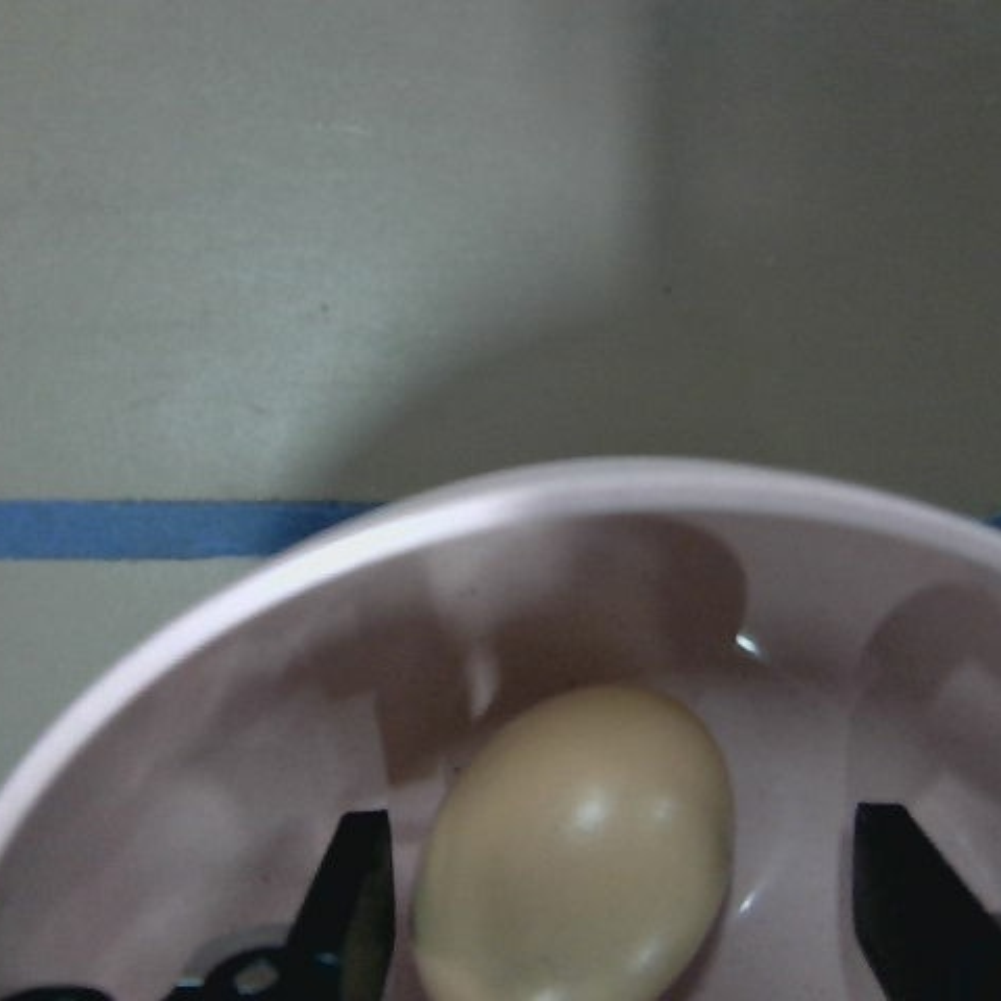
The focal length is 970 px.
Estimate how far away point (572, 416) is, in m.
0.15
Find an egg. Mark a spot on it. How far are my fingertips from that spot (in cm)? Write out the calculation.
Where the fingertips would meet: pixel (618, 851), depth ≈ 16.0 cm
Egg: pixel (576, 856), depth ≈ 13.0 cm
Ahead = object depth - fingertip depth = 13.0 - 16.0 = -3.0 cm
Right of the fingertips ≈ -0.8 cm
Down from the fingertips ≈ -1.0 cm
Total distance = √(ahead² + right² + down²) = √((-3.0)² + (-0.8)² + (-1.0)²) = 3.3 cm
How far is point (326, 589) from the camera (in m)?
0.13
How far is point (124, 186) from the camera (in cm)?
14.0
